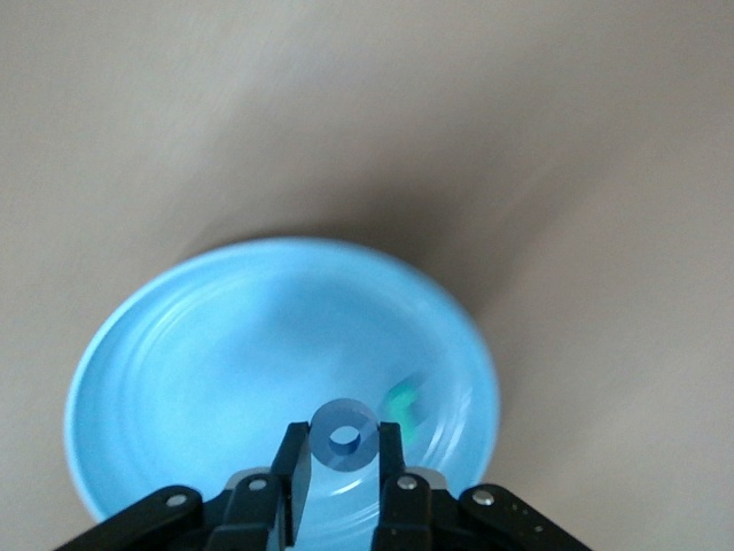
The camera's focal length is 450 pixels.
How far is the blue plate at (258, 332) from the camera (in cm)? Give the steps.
Physical size ≈ 18.0 cm
Opposite edges: (72, 387), (489, 357)
Apparent size = √((489 - 72)² + (387 - 357)²) = 418 px
Distance = focal length × physical size / apparent size = 450 × 18.0 / 418 = 19.4 cm
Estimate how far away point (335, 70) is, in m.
0.18
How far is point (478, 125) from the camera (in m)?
0.20
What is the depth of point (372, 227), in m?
0.21
